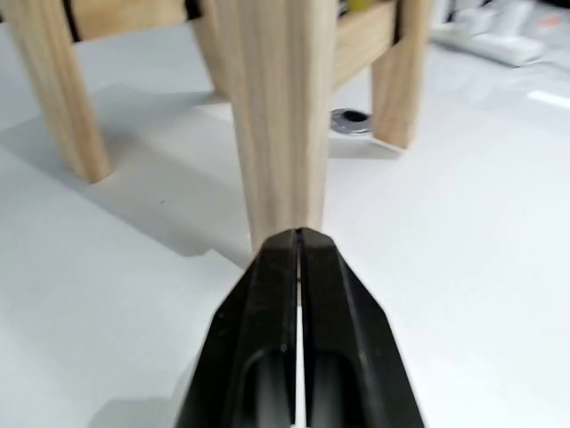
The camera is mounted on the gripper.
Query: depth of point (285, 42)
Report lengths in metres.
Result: 0.090 m
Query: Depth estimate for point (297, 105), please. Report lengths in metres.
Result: 0.102 m
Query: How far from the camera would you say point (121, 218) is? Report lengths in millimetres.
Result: 190 mm
